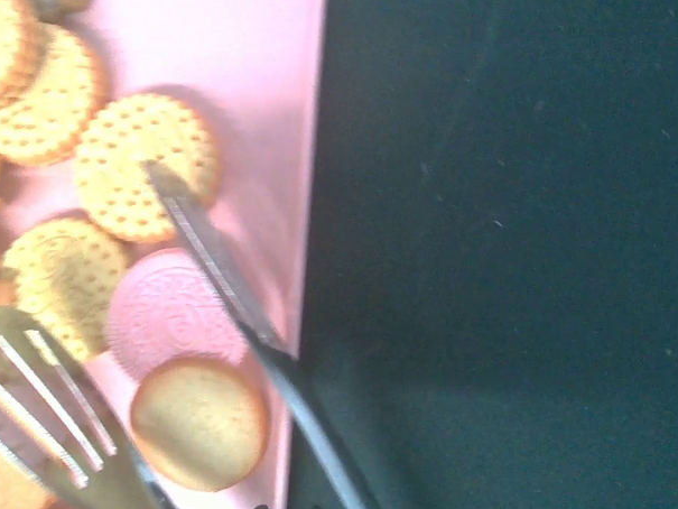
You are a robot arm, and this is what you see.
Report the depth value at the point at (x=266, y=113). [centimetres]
Somewhere near 15.6 cm.

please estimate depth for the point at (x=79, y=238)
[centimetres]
I'd estimate 14.5 cm.

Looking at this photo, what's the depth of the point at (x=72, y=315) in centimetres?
That's 14.2 cm.

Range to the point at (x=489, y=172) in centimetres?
I'd estimate 15.9 cm.

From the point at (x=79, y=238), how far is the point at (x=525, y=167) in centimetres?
My estimate is 14.2 cm.

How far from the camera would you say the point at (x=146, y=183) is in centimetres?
That's 14.4 cm.

